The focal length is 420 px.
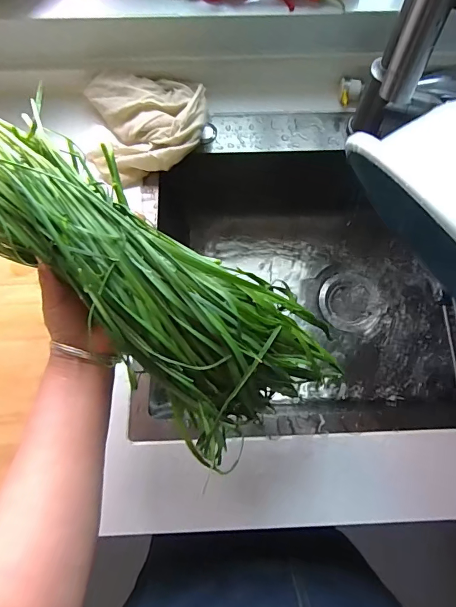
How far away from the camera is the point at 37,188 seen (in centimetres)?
31.5

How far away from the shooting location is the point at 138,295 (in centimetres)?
31.7

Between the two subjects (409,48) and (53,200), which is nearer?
(409,48)

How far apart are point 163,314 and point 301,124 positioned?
1.397 feet

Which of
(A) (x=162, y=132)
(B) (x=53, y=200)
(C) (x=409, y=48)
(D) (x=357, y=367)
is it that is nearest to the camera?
(C) (x=409, y=48)

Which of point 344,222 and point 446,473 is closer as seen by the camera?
point 446,473

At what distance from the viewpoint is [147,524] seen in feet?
1.59

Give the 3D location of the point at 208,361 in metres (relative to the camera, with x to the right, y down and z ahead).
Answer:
(-0.014, 0.043, 0.326)

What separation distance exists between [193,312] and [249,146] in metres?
0.37

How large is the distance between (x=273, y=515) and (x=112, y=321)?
311mm

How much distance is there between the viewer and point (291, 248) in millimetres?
767

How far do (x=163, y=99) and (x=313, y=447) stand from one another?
1.615 ft

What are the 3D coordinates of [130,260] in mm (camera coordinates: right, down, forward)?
(-72, -34, 317)

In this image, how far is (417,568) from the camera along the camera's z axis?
1.29 metres

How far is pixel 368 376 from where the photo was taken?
0.71 m

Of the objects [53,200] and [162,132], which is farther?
[162,132]

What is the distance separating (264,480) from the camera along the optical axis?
495mm

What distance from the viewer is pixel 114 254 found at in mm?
316

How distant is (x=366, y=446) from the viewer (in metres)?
0.50

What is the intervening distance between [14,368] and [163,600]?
0.995 ft

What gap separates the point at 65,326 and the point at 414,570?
4.517 feet

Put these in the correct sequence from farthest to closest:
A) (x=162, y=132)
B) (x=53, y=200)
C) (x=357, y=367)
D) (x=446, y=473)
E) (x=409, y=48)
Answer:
1. (x=357, y=367)
2. (x=162, y=132)
3. (x=446, y=473)
4. (x=53, y=200)
5. (x=409, y=48)

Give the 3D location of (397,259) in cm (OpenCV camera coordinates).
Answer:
(30.2, -8.1, 72.3)
